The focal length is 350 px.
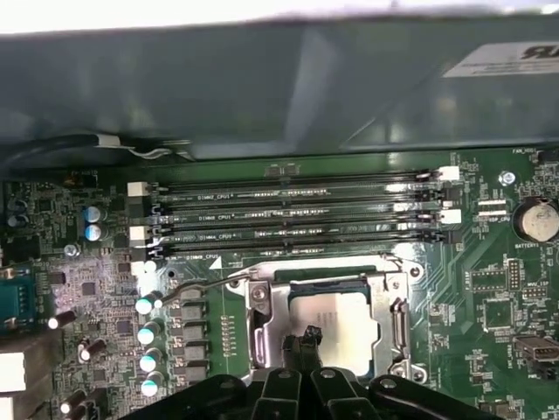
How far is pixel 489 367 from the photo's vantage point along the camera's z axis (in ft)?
0.61

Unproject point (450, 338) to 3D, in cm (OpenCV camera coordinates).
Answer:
(9.3, 6.7, 18.6)

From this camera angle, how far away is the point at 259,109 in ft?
0.35

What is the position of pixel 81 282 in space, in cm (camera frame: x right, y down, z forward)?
(-10.3, 3.5, 18.0)

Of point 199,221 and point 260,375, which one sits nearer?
point 260,375

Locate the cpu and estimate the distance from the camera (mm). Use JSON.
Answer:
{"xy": [343, 318], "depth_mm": 176}

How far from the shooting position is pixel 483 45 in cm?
6.5

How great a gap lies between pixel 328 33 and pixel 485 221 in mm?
166

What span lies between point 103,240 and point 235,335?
0.279ft

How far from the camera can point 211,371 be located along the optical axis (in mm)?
183

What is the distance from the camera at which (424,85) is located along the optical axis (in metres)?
0.09

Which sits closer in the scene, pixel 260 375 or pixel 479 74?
pixel 479 74

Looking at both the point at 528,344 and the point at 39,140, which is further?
the point at 528,344

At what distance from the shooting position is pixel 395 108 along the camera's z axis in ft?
0.35

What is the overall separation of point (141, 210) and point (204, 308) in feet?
0.20

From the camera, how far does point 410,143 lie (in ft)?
0.55

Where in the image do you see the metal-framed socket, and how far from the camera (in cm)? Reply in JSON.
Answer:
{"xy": [261, 328], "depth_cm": 17.2}

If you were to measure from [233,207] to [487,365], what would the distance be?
0.16m

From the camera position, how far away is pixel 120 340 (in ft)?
0.59
